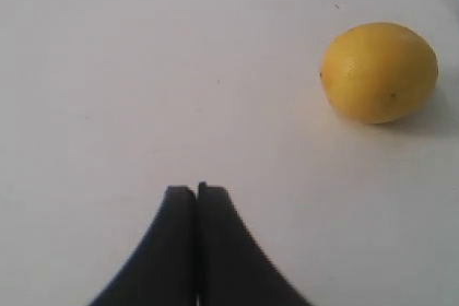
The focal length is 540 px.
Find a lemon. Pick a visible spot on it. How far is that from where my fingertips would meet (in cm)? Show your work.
Where the fingertips would meet: pixel (195, 225), depth ≈ 12.0 cm
Lemon: pixel (380, 72), depth ≈ 27.4 cm
Forward = object depth - fingertip depth = 27.4 - 12.0 = 15.4 cm
Right of the fingertips ≈ 9.6 cm
Down from the fingertips ≈ -3.6 cm
Total distance = √(forward² + right² + down²) = √(15.4² + 9.6² + (-3.6)²) = 18.5 cm
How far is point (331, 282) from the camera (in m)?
0.238
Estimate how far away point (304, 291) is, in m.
0.236
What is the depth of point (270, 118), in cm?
31.7
